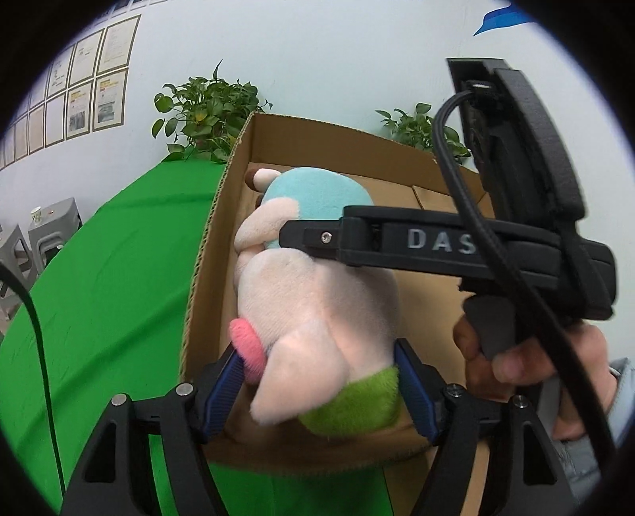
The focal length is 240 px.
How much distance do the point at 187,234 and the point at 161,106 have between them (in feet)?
2.06

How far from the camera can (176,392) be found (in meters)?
0.07

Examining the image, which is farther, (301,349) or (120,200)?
(120,200)

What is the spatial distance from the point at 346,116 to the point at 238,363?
1.27 metres

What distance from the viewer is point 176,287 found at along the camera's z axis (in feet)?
0.85

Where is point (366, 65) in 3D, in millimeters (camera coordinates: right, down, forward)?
(233, -1024, 861)

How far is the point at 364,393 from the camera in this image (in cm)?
9.2

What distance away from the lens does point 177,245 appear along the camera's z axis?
1.048ft

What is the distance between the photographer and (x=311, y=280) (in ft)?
0.32

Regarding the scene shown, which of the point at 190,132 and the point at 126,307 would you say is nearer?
the point at 126,307

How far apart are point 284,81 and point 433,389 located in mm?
1253

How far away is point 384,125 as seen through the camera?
1.09m

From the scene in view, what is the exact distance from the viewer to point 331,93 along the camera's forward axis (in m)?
0.95

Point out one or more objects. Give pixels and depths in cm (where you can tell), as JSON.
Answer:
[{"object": "open cardboard box", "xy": [206, 254]}, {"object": "plush toy", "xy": [318, 310], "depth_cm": 9.5}, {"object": "green-covered table", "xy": [99, 286]}, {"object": "black cable", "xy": [39, 337]}]

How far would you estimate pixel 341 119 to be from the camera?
1046 mm

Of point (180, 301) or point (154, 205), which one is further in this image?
point (154, 205)

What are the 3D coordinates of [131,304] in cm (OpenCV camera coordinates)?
(-22.0, 3.6, 22.2)

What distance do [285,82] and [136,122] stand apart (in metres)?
0.80
